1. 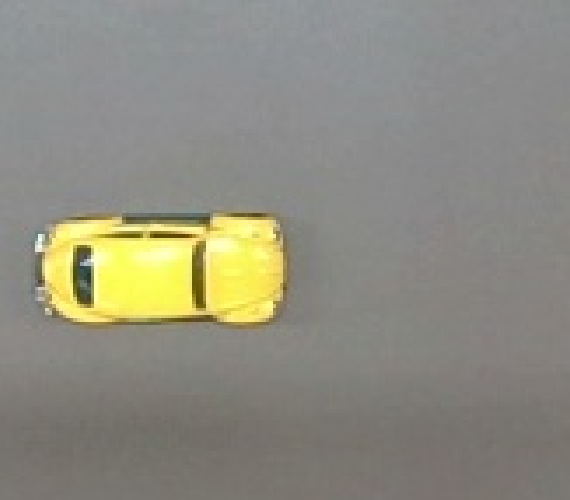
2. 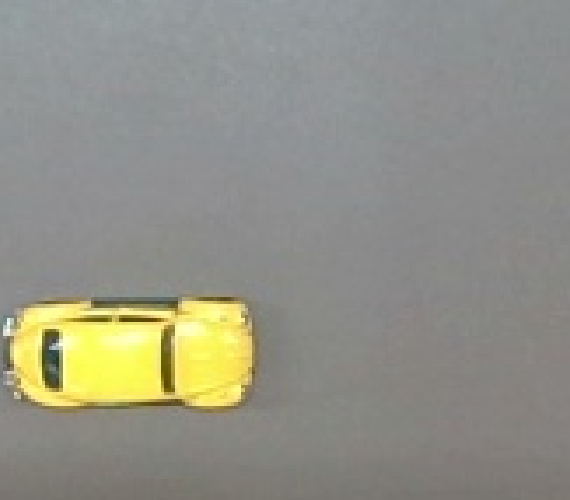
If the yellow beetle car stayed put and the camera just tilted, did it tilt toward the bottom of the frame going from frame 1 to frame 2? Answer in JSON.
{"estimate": "no"}
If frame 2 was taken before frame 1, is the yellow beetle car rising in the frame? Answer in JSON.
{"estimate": "yes"}
